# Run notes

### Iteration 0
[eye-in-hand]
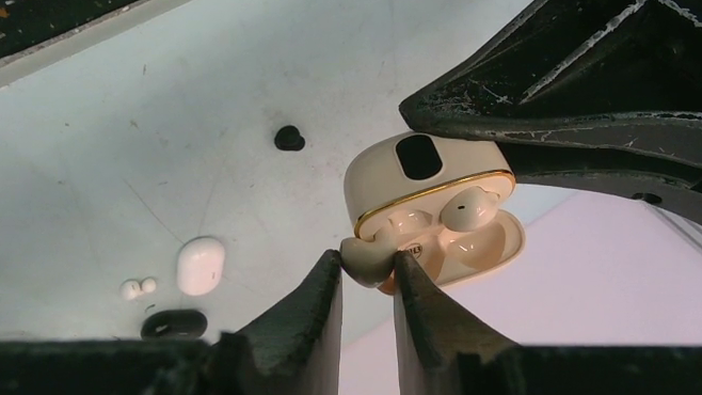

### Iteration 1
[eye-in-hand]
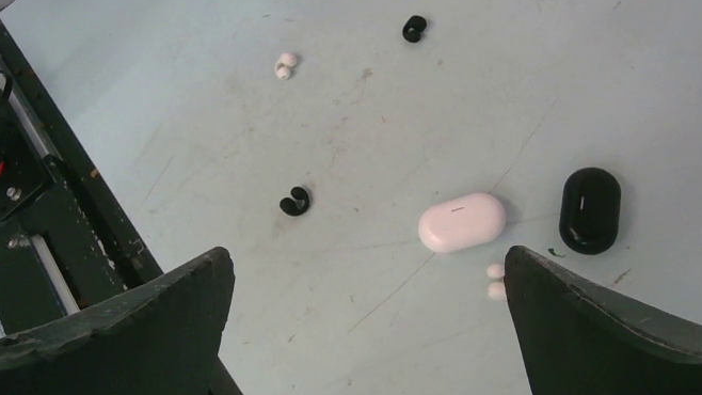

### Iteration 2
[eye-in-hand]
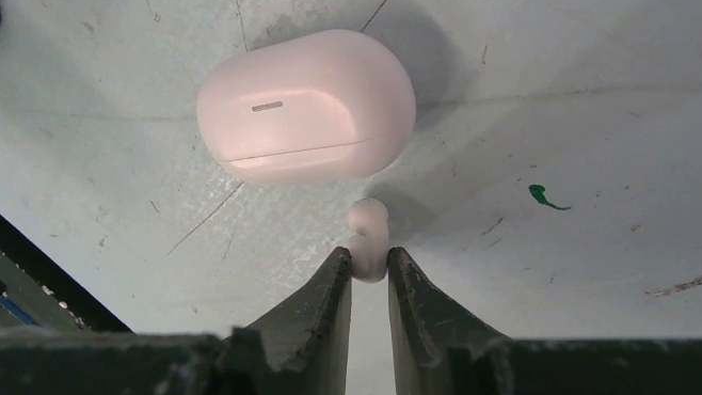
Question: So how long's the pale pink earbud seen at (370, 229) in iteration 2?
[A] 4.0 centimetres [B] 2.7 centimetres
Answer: [B] 2.7 centimetres

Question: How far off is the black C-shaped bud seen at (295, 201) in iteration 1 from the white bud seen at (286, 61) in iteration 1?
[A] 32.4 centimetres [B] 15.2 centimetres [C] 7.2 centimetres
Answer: [B] 15.2 centimetres

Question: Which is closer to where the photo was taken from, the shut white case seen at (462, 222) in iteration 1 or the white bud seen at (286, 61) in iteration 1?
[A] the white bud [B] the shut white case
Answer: [B] the shut white case

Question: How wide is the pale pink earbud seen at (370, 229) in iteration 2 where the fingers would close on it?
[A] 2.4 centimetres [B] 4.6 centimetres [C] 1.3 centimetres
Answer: [C] 1.3 centimetres

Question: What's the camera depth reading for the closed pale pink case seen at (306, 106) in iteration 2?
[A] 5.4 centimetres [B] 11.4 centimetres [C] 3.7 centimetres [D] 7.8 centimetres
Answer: [B] 11.4 centimetres

